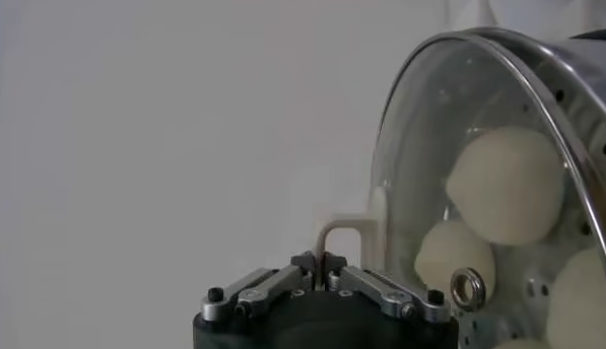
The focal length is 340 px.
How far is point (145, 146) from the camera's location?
592mm

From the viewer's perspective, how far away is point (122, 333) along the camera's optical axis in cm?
53.7

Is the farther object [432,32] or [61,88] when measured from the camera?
[432,32]

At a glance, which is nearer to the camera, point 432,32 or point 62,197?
point 62,197

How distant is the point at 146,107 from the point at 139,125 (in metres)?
0.036

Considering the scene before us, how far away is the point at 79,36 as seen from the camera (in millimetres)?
615

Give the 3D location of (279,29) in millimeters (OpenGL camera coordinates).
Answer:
(-46, 280, -655)

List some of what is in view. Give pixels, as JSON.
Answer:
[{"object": "round glass lid", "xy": [459, 164]}]

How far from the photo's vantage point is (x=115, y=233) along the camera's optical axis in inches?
22.18

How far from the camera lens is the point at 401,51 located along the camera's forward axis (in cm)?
66.0

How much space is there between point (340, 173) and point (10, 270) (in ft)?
1.923

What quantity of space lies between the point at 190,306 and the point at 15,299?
29.2cm

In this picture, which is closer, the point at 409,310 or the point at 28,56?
the point at 409,310

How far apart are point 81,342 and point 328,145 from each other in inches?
20.97

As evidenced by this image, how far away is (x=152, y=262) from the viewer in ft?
1.833

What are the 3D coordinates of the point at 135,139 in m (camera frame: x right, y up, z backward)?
(-0.300, 0.062, -0.594)

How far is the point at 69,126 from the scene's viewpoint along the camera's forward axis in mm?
590

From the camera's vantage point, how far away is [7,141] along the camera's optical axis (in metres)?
0.579
